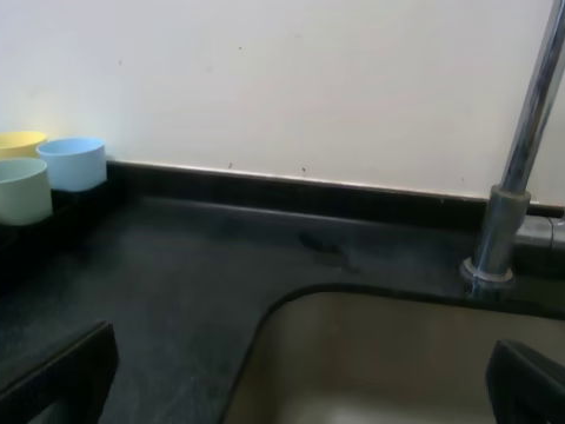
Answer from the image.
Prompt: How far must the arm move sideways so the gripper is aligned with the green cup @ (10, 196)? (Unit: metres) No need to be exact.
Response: Best guess: 0.30 metres left.

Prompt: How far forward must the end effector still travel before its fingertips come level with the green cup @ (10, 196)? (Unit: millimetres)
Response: Roughly 277 millimetres.

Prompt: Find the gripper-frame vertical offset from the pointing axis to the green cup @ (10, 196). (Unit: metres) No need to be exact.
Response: The gripper should go 0.09 metres down.

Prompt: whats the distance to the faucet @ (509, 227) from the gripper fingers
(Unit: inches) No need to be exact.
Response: Around 14 inches, I'd say.

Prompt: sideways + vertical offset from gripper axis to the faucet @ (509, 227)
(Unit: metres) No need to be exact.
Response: Move 0.20 metres right and 0.11 metres down.

